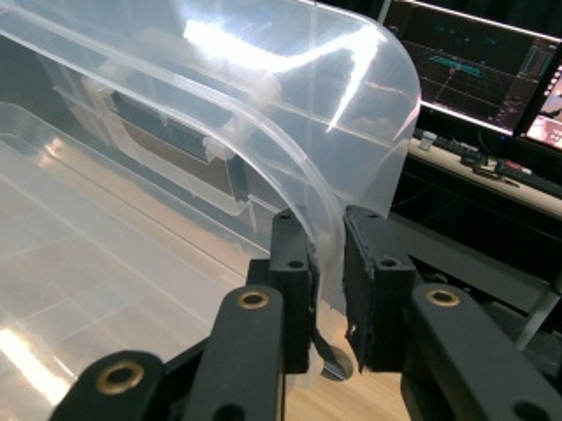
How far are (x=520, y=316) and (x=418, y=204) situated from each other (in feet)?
2.582

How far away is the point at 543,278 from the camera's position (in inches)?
57.54

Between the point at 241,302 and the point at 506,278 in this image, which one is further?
the point at 506,278

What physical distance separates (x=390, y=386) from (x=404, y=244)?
1.341 meters

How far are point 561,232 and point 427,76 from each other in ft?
2.678

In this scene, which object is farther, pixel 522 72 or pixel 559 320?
pixel 559 320

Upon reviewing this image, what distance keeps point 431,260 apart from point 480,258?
19.3 cm

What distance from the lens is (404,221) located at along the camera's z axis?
5.381 ft

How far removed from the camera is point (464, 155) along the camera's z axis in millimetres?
1261

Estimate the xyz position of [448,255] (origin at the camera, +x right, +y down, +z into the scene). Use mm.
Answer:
(705, 188, 1577)

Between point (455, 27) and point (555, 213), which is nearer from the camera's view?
point (555, 213)

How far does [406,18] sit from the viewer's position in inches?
58.10

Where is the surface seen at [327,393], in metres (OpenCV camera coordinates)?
(0.044, 0.174, 0.359)

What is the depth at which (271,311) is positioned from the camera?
66 mm

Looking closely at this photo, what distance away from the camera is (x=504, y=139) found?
140.0 centimetres

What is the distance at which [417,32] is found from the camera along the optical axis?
146.7 cm

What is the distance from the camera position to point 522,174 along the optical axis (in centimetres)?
126.7
